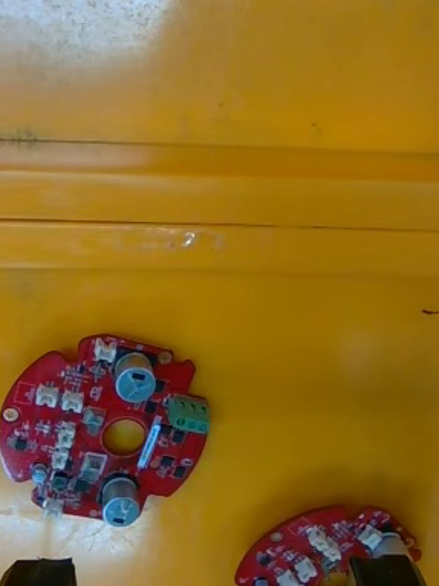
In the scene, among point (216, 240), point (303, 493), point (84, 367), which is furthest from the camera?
point (303, 493)

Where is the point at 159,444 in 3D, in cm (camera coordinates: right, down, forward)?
(-2.7, 6.9, 27.3)

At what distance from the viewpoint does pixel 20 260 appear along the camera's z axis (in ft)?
0.611

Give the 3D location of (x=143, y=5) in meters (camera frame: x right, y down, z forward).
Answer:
(-0.029, -0.108, 0.225)

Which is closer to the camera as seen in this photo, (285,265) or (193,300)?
(285,265)

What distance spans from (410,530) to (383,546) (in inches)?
1.14

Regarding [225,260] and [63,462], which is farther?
[63,462]

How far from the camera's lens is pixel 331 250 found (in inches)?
7.50

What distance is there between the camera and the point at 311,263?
0.191 metres

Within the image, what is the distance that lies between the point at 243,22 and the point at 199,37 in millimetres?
18

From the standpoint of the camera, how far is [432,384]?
0.279m

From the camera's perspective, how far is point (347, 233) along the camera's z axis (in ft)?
0.621

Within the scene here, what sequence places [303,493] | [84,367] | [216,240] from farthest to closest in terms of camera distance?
[303,493], [84,367], [216,240]

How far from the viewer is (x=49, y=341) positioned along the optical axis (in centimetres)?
26.0

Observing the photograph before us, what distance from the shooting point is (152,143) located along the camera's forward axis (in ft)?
0.787

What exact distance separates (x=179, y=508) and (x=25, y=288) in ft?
0.423

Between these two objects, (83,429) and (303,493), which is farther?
(303,493)

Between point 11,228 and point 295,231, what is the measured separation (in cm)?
8.8

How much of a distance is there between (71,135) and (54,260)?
0.073 meters

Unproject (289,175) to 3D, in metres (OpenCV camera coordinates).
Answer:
(0.022, -0.037, 0.191)

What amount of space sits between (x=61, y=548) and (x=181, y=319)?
5.28 inches

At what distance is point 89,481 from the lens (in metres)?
0.272

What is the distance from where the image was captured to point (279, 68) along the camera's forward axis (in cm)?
23.4
